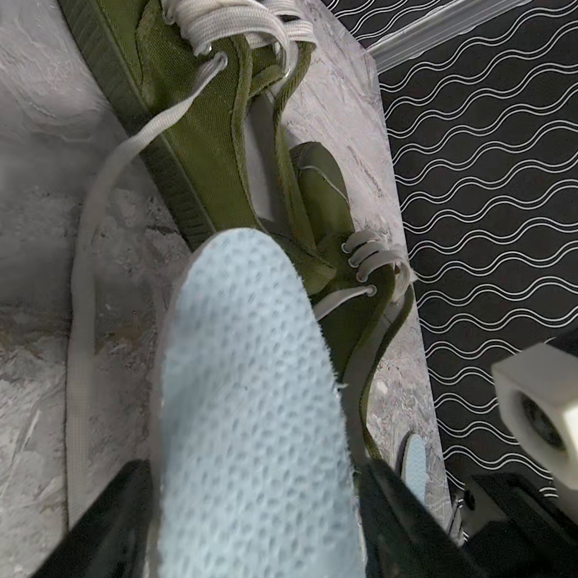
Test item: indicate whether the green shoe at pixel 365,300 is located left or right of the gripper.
Right
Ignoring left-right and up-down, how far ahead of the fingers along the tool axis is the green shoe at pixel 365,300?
15.4 cm
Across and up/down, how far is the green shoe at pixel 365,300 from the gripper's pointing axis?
7.1 cm to the right / 4.2 cm down
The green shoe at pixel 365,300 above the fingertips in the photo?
Yes
